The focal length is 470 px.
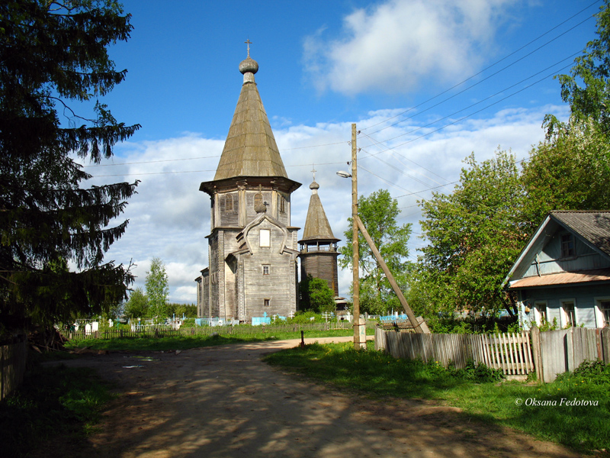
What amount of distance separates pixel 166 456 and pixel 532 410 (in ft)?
20.9

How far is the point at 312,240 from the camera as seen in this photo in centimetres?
5441

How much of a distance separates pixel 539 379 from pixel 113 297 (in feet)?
32.1

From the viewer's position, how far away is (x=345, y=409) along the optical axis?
9547mm

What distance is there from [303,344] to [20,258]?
1450cm

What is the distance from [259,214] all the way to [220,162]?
27.3 feet

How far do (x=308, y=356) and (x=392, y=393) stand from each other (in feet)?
27.3

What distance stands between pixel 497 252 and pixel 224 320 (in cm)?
2690

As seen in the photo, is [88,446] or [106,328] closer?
[88,446]

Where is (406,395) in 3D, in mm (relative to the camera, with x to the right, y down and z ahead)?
(2342, 3834, 10805)

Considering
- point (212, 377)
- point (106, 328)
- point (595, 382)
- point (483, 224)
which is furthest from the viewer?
point (106, 328)

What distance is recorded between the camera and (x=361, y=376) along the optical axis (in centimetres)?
1354

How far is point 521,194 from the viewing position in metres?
21.9

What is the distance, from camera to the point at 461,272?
66.2 ft

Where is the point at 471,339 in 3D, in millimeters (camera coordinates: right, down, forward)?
(4502, 2977, 12688)

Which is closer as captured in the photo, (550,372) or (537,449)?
(537,449)

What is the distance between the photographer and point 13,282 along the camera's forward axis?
8.43m

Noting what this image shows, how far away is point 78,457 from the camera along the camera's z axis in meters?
6.61

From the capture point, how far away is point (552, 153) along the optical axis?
73.1ft

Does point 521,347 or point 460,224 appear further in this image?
point 460,224

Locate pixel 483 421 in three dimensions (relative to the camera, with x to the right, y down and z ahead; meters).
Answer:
(3.10, 3.36, 8.19)

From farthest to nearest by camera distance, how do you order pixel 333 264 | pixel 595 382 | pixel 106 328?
1. pixel 333 264
2. pixel 106 328
3. pixel 595 382

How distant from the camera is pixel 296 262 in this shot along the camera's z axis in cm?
4141
